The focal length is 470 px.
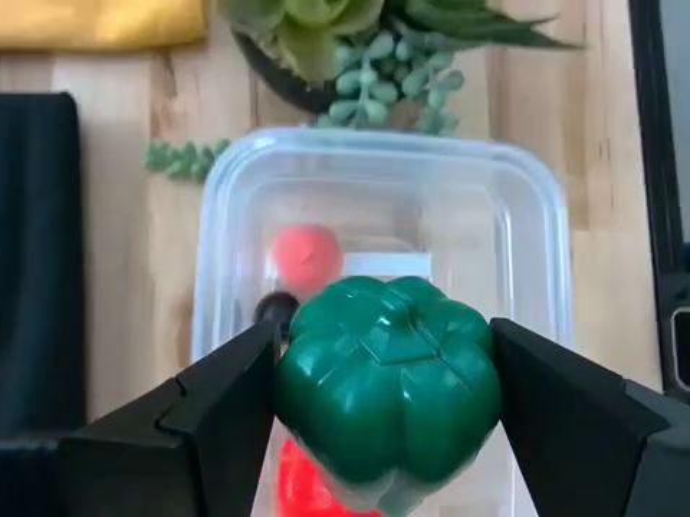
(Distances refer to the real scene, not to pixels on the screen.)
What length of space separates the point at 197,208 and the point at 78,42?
0.314 ft

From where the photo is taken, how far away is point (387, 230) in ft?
0.81

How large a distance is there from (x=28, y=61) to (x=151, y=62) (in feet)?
0.18

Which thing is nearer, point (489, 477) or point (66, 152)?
point (66, 152)

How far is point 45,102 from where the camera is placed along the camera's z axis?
0.21m

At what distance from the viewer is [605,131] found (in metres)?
0.27

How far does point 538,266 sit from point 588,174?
126mm

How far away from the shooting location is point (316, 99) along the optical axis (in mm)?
195

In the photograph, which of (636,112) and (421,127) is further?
(636,112)

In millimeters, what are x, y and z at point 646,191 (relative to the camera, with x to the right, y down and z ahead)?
(178, -39, 271)

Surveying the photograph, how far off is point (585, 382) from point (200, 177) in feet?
0.65

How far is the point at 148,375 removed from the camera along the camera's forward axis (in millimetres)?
220

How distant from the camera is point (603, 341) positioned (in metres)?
0.26

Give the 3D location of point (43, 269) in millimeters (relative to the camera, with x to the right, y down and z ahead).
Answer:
(-130, 5, 200)

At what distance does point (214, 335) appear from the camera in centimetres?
14.4

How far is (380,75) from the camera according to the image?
190mm

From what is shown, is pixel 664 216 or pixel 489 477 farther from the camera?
pixel 664 216

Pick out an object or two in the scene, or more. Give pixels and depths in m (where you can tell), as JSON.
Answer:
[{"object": "clear plastic tub", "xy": [518, 216]}, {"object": "glossy green toy pepper", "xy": [387, 387], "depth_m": 0.083}]
